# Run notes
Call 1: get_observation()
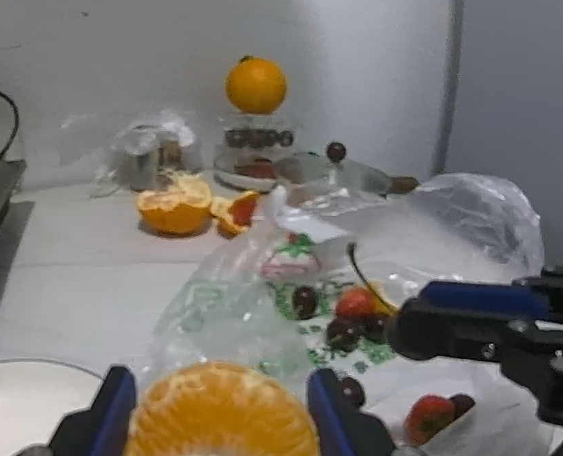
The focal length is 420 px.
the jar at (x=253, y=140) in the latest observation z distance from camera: 25.7 inches
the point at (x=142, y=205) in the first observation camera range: 19.0 inches
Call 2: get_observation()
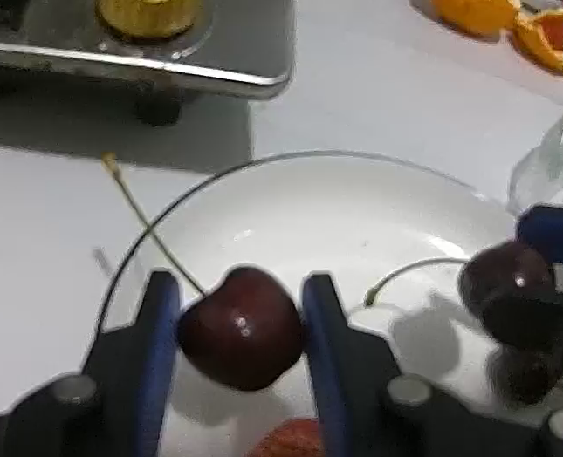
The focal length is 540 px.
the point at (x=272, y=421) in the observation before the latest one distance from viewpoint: 3.8 inches
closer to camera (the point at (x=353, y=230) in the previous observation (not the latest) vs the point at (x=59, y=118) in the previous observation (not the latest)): the point at (x=353, y=230) in the previous observation (not the latest)
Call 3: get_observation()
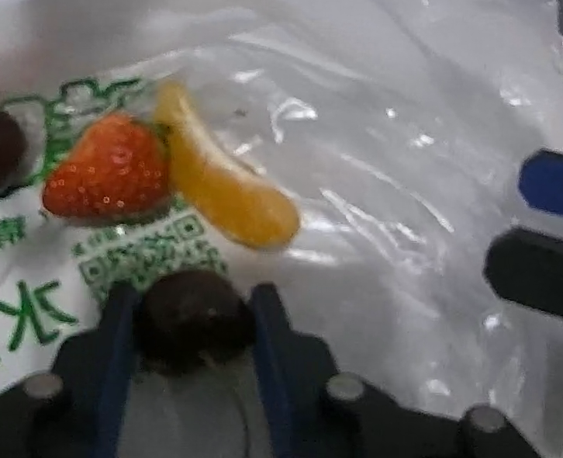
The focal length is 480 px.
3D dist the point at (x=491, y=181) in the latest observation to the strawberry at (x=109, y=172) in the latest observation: 5.6 inches
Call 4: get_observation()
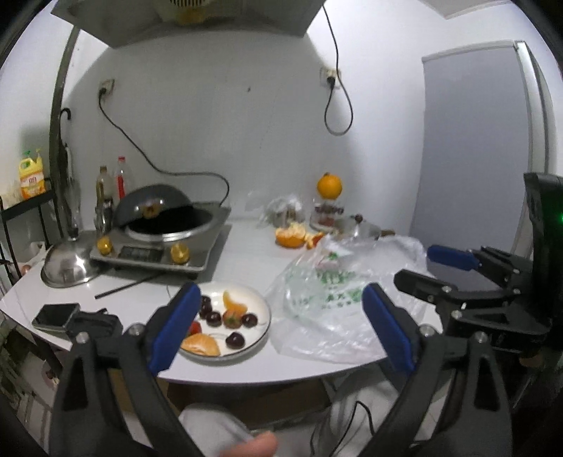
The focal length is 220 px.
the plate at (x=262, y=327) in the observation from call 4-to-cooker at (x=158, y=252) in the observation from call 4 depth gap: 3.8 inches
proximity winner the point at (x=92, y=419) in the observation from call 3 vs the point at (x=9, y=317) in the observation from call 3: the point at (x=92, y=419) in the observation from call 3
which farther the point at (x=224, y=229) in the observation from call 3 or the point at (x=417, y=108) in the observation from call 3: the point at (x=417, y=108) in the observation from call 3
